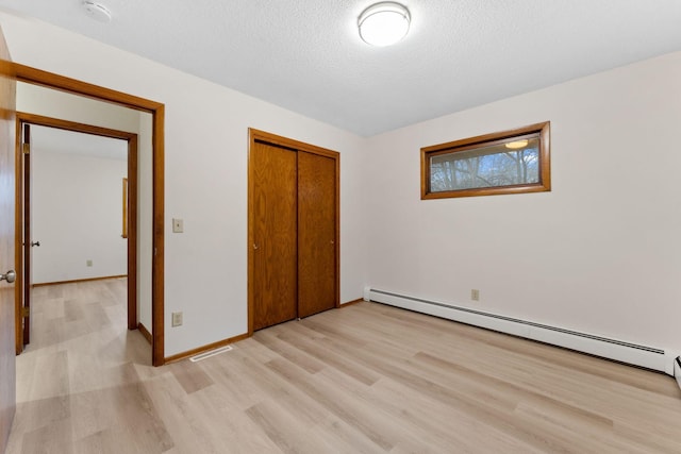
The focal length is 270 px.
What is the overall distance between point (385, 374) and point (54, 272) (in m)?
6.24

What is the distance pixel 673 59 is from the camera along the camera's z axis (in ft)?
6.52

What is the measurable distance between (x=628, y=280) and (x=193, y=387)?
3325 mm

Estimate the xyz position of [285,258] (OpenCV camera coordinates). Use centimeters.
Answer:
(-62, 36, 308)

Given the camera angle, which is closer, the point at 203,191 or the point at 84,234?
the point at 203,191

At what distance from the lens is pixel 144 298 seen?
2.69 meters

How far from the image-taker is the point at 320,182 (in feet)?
11.2

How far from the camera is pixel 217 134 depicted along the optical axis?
2.43m

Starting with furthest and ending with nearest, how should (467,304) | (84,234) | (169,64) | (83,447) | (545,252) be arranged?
(84,234) > (467,304) > (545,252) > (169,64) > (83,447)

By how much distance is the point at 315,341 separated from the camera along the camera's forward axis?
2553 mm

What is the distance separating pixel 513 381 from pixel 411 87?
8.14ft

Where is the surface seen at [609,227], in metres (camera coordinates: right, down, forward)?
(2.17, 0.00, 2.21)

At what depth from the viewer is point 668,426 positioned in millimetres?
1470

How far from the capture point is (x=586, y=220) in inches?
90.7

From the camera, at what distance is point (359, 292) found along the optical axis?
12.8 feet

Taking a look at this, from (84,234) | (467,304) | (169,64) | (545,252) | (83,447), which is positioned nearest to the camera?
(83,447)

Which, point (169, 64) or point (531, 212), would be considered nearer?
point (169, 64)

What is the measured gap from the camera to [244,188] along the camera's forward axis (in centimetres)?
262

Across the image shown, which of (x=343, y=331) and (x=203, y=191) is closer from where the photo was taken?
(x=203, y=191)

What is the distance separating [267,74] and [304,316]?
2504mm

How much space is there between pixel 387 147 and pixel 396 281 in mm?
1799

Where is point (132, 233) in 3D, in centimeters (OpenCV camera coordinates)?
(-213, 7, 280)

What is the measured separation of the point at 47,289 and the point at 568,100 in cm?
753
